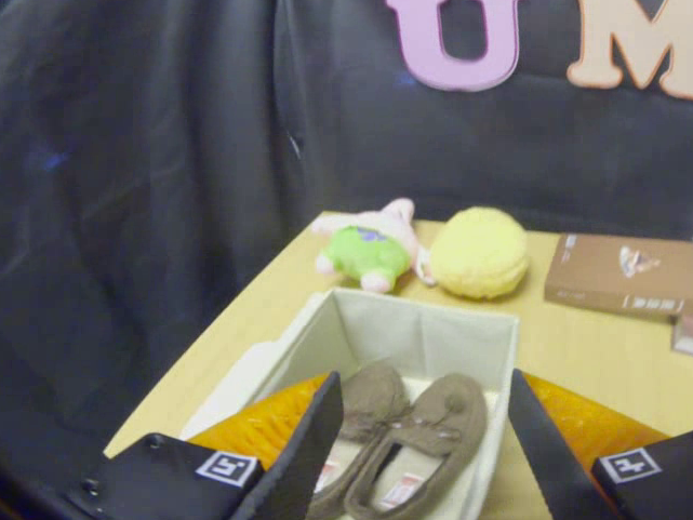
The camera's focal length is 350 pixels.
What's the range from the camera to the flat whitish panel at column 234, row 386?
Looks like 50 cm.
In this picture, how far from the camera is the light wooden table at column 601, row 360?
The depth is 38 cm.
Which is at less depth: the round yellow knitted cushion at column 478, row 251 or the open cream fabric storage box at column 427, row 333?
Closer: the open cream fabric storage box
